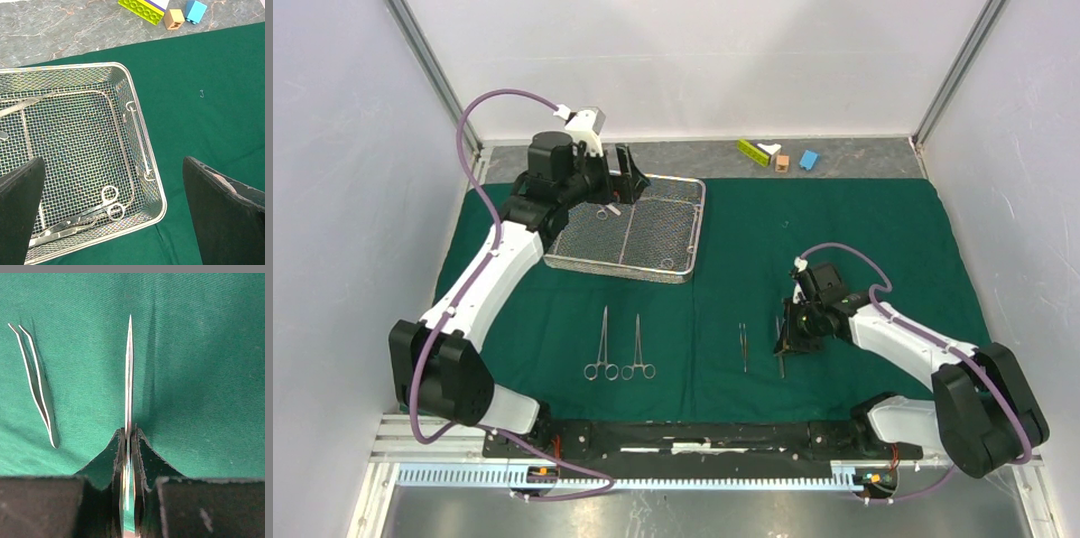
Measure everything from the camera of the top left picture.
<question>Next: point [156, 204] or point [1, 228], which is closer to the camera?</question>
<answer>I'd say point [1, 228].</answer>
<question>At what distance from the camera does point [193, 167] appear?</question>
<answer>Point [193, 167] sits about 13.1 cm away.</answer>
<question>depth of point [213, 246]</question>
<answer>The camera is 10.5 cm from point [213, 246].</answer>
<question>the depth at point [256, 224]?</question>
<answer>7.4 cm.</answer>
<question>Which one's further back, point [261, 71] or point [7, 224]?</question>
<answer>Looks like point [261, 71].</answer>
